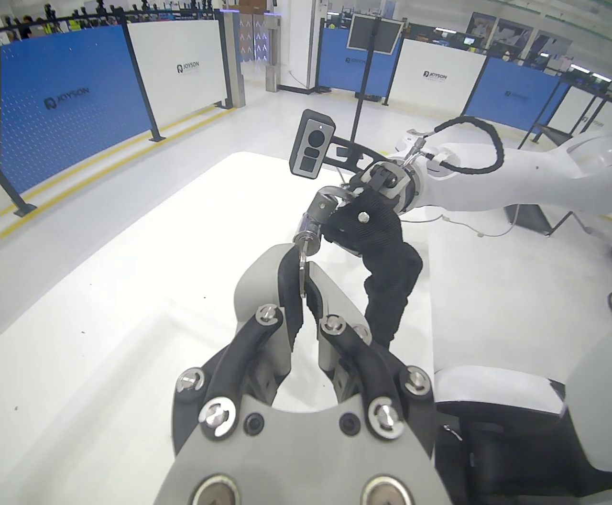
Q1. Depth to the sleeve at pixel (388, 273), please. No need to be exact. Tell me briefly.
A1. Approximately 179 mm.

Q2. Need depth of the lock at pixel (313, 223) from the camera. No need to be exact. Tell me briefly.
A2. Estimated at 160 mm.

Q3. How far away does the surface at (253, 120) sit from the point where this was shot? No need to be exact. Answer in a sentence.
A3. That's 2851 mm.

Q4. By what amount is the surface at (248, 100) deeper than the surface at (53, 206)? No need to be exact. Tell me briefly.
A4. Approximately 1753 mm.

Q5. How far off is the key at pixel (303, 275) from whoever took this picture? No need to be exact. Tell me briefly.
A5. 126 mm or so.

